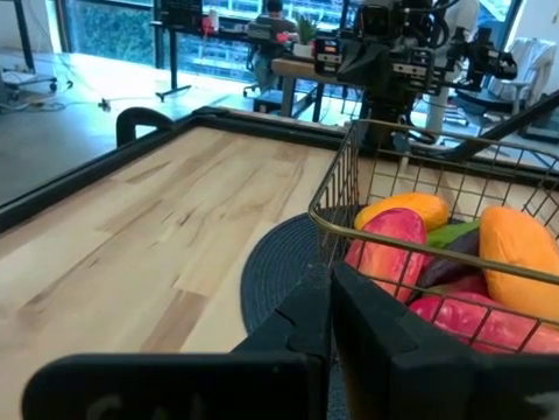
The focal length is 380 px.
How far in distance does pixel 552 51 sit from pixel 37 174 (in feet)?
12.493

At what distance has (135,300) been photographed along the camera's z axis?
31.8cm

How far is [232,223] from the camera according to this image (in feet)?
1.480

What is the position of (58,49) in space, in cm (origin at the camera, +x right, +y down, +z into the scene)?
(-265.9, -192.9, 462.6)

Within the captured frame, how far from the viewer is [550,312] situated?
10.21 inches

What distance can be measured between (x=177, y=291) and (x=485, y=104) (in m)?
3.452

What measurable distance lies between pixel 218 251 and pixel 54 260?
15.1 centimetres

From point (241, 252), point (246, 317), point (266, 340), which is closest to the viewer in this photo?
point (266, 340)

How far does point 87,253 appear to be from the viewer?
368 mm

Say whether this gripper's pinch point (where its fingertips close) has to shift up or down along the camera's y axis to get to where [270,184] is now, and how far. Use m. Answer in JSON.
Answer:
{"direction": "up", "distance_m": 0.057}

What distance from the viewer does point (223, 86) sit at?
4.591 metres

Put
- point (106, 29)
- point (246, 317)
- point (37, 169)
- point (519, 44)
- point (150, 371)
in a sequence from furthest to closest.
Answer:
1. point (106, 29)
2. point (519, 44)
3. point (37, 169)
4. point (246, 317)
5. point (150, 371)

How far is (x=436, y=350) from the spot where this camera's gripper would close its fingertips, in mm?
52

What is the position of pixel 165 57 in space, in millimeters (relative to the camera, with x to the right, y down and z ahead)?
(-1386, -1857, 4665)

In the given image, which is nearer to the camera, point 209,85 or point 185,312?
point 185,312

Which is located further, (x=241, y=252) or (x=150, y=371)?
(x=241, y=252)

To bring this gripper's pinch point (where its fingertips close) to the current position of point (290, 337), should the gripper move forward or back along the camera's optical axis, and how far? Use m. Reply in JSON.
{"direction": "back", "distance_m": 0.046}

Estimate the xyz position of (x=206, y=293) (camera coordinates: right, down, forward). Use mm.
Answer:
(-64, 74, 336)

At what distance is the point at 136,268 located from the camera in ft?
1.169

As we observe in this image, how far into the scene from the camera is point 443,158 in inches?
27.94

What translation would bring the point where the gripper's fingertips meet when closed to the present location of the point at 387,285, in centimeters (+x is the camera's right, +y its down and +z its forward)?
(6.6, 3.6, 16.7)

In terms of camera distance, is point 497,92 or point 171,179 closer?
point 171,179

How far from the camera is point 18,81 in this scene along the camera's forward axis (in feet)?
12.123

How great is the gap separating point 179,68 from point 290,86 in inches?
120.12

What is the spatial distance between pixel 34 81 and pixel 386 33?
433.4 centimetres

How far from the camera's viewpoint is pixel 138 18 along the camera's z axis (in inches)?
177.99

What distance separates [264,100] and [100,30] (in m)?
3.154
